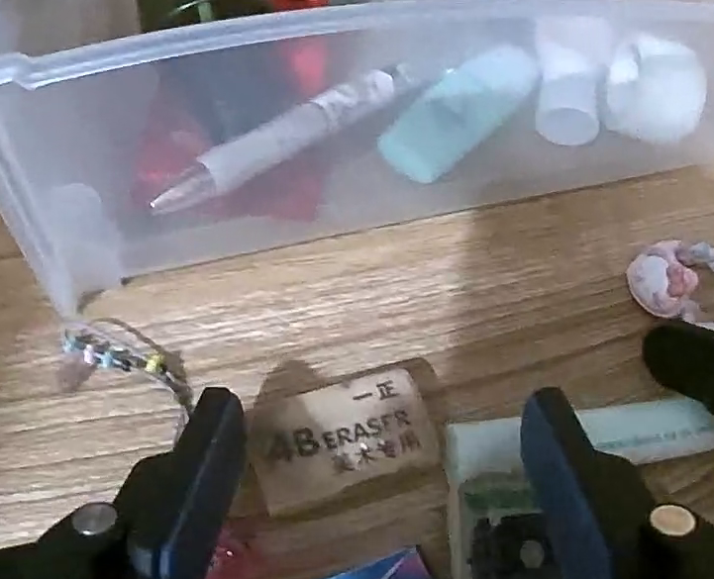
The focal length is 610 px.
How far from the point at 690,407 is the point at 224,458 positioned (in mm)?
113

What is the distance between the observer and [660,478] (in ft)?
0.453

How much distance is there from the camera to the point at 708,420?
5.30 inches

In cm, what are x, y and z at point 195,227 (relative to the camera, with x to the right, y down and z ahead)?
(-3.9, -1.5, 14.4)

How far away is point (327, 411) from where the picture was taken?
131 mm

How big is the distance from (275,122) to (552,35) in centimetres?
6.4

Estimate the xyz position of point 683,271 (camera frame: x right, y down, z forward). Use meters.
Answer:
(0.094, -0.004, 0.157)

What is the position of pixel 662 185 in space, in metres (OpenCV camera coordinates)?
(0.109, -0.036, 0.196)

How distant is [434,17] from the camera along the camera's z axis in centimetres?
10.8

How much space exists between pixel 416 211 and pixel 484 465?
0.251ft

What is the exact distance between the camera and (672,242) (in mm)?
178

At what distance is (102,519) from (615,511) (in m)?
0.069

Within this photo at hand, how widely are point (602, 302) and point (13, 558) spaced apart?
0.158 meters

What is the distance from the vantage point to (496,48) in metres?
0.122

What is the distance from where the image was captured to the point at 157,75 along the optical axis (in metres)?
0.099

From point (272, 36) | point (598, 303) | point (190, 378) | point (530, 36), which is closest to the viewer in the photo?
point (272, 36)

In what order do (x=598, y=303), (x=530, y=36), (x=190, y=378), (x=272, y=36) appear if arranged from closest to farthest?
(x=272, y=36)
(x=530, y=36)
(x=190, y=378)
(x=598, y=303)

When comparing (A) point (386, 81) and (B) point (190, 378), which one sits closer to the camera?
(A) point (386, 81)

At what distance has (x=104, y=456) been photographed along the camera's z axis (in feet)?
0.428

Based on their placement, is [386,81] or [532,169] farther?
[532,169]

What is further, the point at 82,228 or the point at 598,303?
the point at 598,303

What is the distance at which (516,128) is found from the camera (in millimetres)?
151

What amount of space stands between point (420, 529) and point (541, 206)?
0.349 ft
